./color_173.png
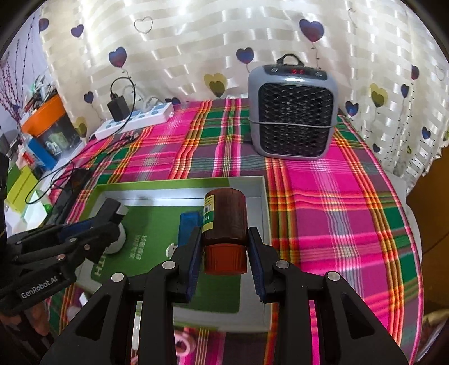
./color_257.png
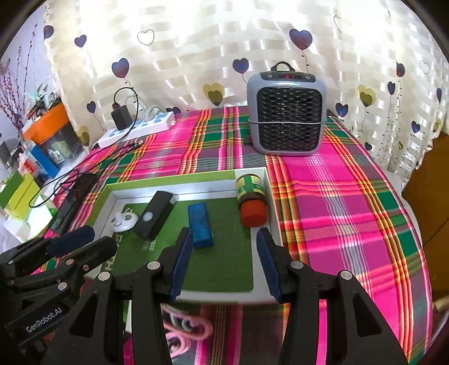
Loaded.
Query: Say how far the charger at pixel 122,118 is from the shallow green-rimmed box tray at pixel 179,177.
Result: 34.5 centimetres
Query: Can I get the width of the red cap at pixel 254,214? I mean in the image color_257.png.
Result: 2.6 centimetres
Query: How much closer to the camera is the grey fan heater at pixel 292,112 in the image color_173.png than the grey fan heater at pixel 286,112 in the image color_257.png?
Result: 3.1 centimetres
